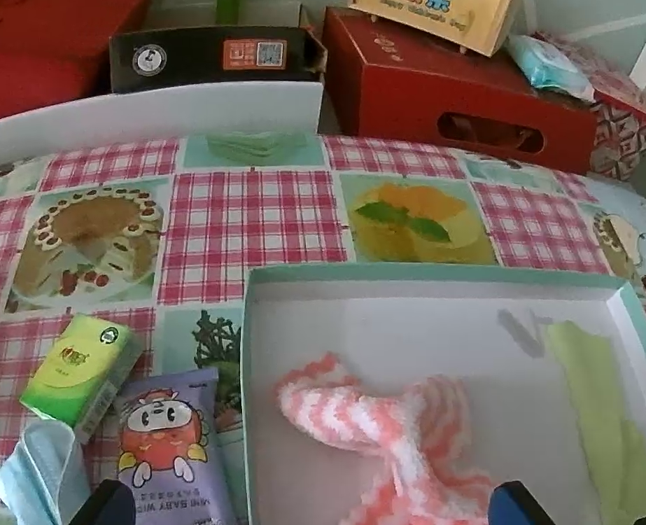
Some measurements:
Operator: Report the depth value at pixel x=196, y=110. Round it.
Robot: About 38 cm.
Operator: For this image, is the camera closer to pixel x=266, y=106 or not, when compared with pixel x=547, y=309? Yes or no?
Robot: No.
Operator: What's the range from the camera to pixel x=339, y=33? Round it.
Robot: Estimated at 51 cm.
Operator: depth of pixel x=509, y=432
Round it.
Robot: I'd estimate 22 cm.
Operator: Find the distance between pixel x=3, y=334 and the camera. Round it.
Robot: Depth: 23 cm.
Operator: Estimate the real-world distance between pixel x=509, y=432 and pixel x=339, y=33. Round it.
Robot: Somewhere around 50 cm.
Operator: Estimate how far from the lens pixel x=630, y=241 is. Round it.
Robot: About 37 cm from the camera.
